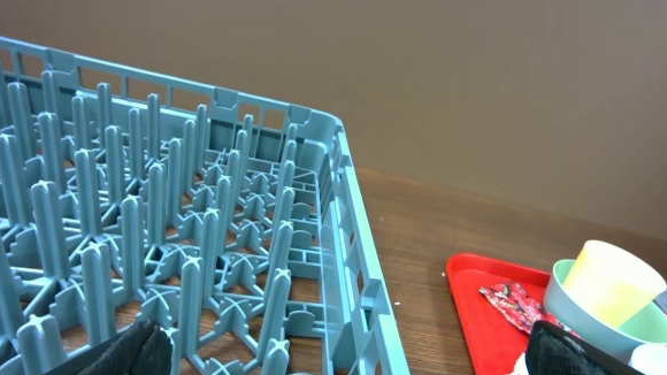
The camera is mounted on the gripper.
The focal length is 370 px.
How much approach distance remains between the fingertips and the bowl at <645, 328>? 21.1 cm
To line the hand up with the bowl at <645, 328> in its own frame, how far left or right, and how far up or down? 29.8 cm to the right and 20.0 cm down
